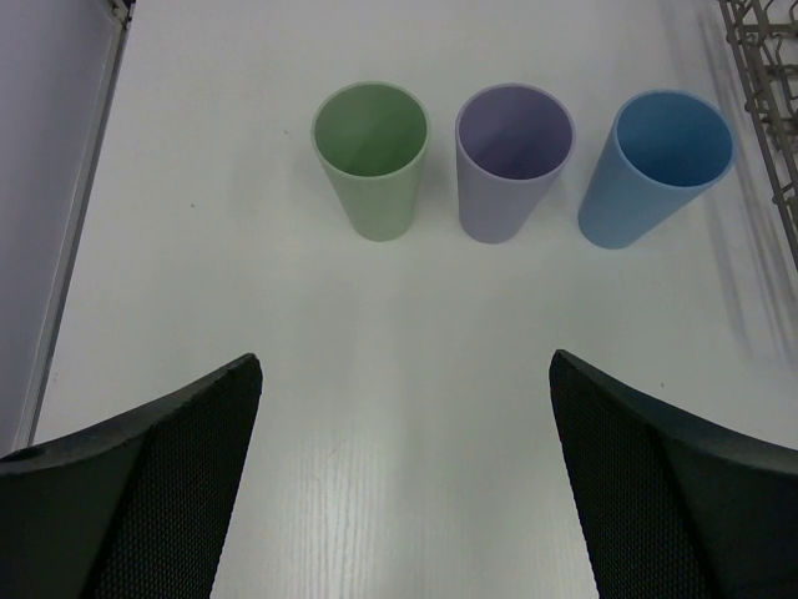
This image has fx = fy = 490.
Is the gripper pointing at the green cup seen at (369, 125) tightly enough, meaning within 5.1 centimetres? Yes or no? no
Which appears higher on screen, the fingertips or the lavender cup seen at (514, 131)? the lavender cup seen at (514, 131)
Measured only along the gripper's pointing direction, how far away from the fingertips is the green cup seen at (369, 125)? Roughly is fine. around 29 centimetres
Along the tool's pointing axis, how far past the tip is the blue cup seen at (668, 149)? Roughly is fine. around 27 centimetres
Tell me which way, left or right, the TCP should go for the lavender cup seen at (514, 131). right
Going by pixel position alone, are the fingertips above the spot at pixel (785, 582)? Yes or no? yes
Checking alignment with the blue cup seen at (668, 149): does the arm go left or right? right
